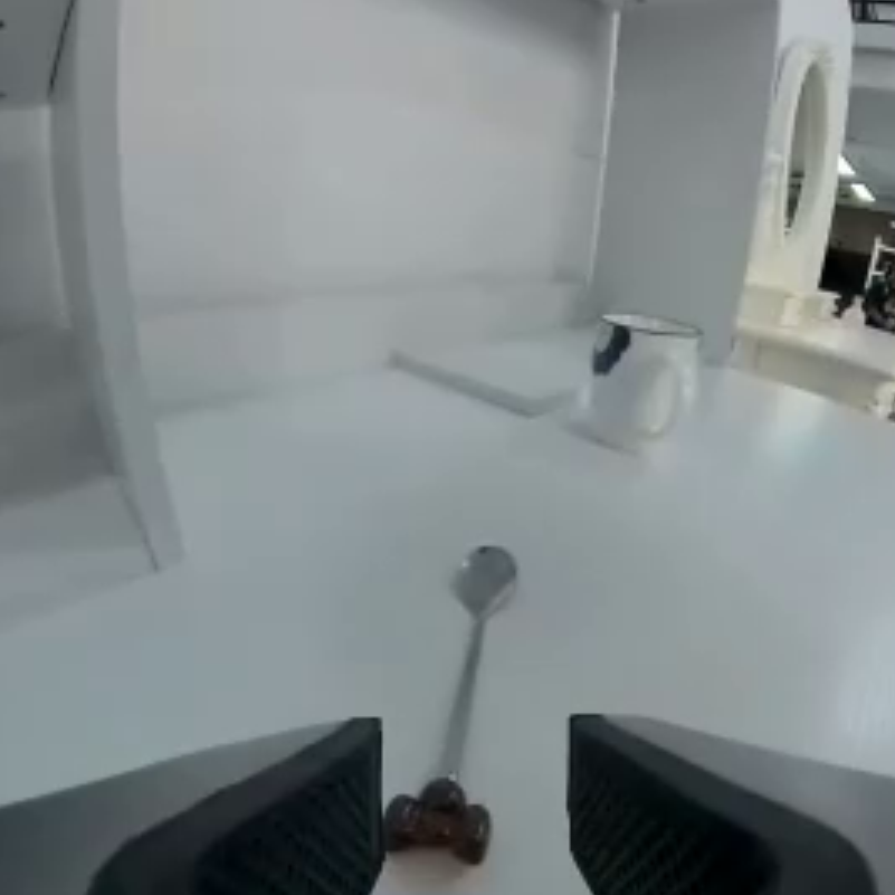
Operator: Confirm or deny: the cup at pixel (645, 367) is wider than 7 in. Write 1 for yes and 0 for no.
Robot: 0
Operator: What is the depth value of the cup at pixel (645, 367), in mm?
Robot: 326 mm
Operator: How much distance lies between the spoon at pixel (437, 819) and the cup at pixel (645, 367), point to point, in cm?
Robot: 29.2 cm
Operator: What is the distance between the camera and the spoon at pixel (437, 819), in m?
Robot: 0.122 m
